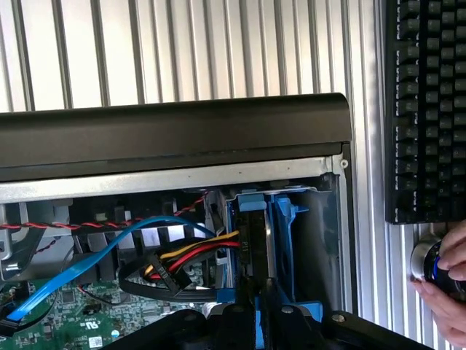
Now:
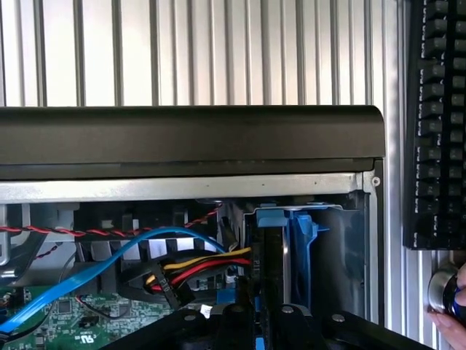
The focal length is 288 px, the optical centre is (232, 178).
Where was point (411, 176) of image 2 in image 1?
[391, 155]
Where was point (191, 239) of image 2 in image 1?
[181, 226]
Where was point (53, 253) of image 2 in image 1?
[52, 247]
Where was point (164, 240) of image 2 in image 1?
[155, 229]
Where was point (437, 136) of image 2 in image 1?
[414, 115]
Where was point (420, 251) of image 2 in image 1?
[402, 225]
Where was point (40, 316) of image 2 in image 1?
[45, 307]
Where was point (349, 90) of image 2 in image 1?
[329, 75]
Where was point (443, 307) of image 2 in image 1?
[424, 276]
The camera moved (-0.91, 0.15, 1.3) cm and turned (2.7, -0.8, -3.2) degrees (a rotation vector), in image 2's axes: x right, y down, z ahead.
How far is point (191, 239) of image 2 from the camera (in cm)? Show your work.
Match in image 1: (181, 226)
Lens distortion: small
Corrected for the turn = (181, 226) rotated by (-2.7, 0.8, 3.2) degrees = (182, 237)
Shift in x = 182 − 191 = -9 px, too small to triangulate
Estimated depth ≈ 21.2 cm
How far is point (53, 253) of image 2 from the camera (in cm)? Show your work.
Match in image 1: (52, 247)
Lens distortion: small
Corrected for the turn = (52, 247) rotated by (-2.7, 0.8, 3.2) degrees = (52, 251)
Shift in y = 251 − 253 = -2 px, too small to triangulate
Estimated depth ≈ 29.1 cm
